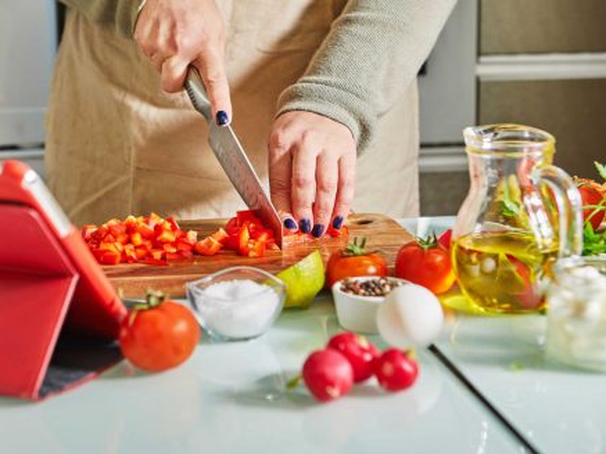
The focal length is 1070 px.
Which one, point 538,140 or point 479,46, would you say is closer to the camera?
point 538,140

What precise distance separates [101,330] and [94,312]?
4 cm

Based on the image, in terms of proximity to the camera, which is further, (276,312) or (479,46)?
(479,46)

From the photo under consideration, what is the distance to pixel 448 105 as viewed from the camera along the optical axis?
278 cm

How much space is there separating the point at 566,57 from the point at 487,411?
2.03 meters

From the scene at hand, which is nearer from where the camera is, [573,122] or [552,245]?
[552,245]

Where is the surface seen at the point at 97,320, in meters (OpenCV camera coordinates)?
(-0.21, 0.10, 1.08)

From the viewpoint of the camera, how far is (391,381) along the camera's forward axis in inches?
39.1

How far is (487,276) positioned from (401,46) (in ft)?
2.19

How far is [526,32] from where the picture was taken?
2.79 meters

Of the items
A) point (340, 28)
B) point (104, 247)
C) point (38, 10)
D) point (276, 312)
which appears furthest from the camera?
point (38, 10)

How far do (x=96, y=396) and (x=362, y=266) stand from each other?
16.6 inches

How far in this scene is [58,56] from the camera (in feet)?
7.16

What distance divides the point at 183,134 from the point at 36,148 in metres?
0.93

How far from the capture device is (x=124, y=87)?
1956 millimetres

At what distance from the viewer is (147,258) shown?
1470mm

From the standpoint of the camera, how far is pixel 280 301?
3.76 feet

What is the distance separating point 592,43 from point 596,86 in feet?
0.38

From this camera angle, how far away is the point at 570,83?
285 centimetres

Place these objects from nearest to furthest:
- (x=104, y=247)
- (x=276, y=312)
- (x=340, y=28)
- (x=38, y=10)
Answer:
(x=276, y=312) < (x=104, y=247) < (x=340, y=28) < (x=38, y=10)

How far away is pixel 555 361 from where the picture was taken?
108 cm

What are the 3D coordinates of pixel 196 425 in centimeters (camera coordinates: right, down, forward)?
(-9, 18, 94)

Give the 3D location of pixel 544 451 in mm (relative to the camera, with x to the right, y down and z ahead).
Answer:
(197, 184, 880)
